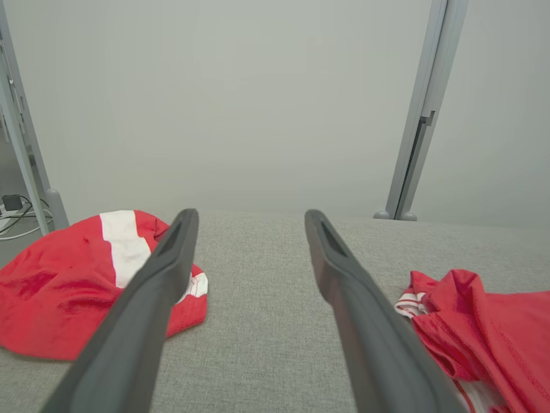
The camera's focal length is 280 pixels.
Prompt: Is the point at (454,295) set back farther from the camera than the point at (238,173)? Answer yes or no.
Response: No.

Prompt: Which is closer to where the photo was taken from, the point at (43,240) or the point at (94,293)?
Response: The point at (94,293).

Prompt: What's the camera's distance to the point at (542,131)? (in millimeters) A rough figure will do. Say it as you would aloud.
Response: Six hundred forty-five millimetres.

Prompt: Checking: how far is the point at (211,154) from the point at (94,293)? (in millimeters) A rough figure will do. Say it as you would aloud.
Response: Five hundred thirty-nine millimetres.

